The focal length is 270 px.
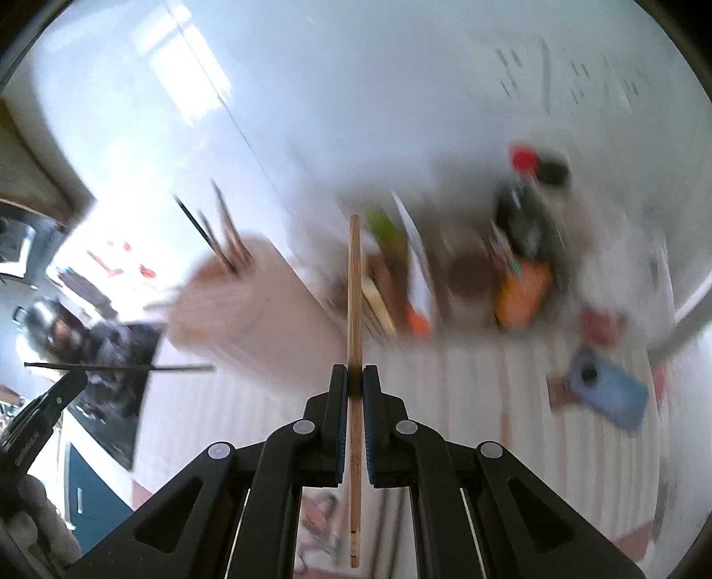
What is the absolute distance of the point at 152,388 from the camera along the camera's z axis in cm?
43.2

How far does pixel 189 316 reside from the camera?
216 millimetres

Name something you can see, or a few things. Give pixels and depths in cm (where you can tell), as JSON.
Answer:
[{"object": "blue phone", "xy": [609, 396]}, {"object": "light wooden chopstick", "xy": [354, 285], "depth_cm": 13.4}, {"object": "holder", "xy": [223, 302], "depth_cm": 21.4}]

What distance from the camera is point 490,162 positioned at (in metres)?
0.28

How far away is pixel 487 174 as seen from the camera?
29.3 centimetres

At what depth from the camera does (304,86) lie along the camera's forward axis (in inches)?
8.69

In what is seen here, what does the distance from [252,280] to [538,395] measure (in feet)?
1.11

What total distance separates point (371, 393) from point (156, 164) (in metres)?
0.44

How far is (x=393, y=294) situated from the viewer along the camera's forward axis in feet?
1.12

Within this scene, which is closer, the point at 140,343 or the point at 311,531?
the point at 311,531

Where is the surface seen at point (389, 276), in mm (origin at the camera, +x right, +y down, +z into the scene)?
(39, -32, 331)

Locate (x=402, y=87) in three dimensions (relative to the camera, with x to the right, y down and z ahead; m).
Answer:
(0.047, -0.225, 0.218)

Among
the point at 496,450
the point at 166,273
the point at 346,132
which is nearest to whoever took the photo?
the point at 496,450

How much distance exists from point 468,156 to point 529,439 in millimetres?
347

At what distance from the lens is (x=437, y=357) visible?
33.2 centimetres

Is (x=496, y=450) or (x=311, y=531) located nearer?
(x=496, y=450)

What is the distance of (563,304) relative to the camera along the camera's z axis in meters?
0.28

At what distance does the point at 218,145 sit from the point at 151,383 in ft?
1.59
